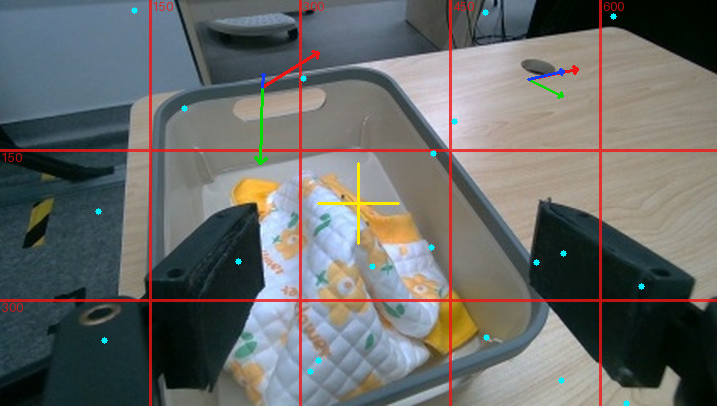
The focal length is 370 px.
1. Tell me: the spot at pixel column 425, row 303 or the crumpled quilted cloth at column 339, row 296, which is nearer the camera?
the crumpled quilted cloth at column 339, row 296
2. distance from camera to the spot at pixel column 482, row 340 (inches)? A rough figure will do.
10 inches
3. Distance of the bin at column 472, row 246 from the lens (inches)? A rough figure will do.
9 inches
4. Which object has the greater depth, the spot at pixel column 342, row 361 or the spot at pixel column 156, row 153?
the spot at pixel column 156, row 153
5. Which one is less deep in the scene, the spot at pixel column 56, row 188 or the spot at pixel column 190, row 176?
the spot at pixel column 190, row 176
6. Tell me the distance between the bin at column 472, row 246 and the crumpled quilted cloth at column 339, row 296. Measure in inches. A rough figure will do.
4 inches
